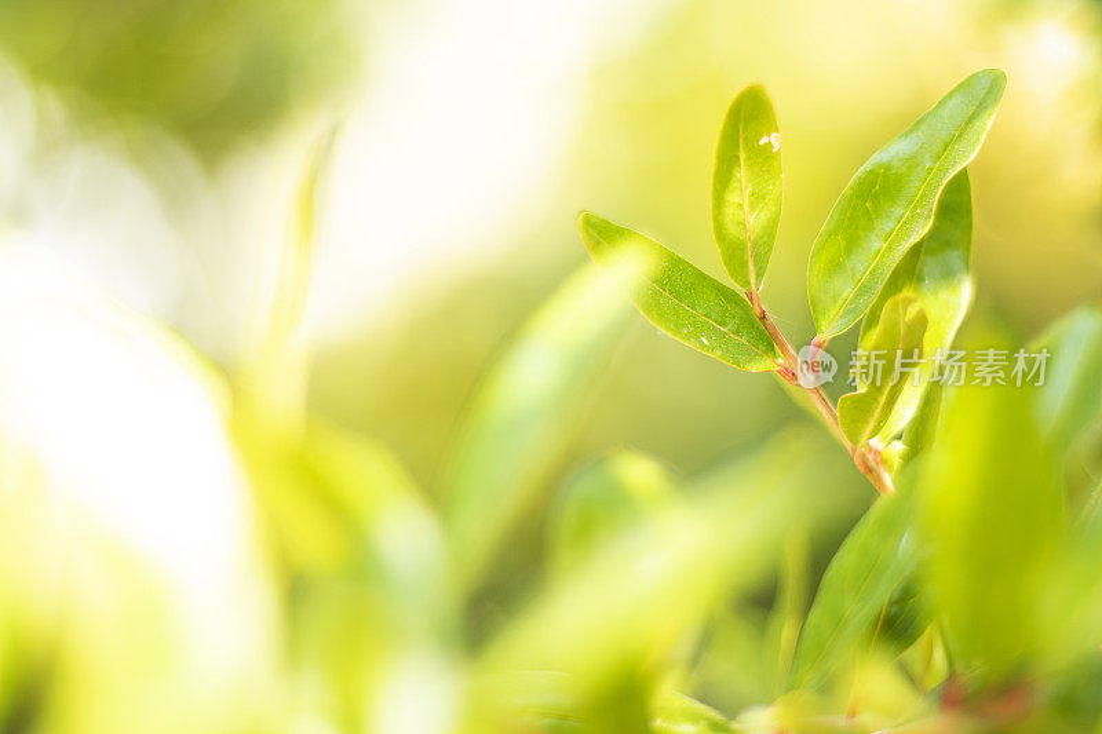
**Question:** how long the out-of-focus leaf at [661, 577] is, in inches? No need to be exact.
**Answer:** About 2 inches.

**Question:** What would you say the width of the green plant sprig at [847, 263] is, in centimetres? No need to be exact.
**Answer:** About 7 centimetres.

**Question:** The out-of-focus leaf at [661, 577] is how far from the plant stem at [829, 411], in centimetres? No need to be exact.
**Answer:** About 7 centimetres.

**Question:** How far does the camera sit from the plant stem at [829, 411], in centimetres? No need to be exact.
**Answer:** About 18 centimetres.

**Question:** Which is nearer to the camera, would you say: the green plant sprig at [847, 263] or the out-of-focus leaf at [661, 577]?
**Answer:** The out-of-focus leaf.

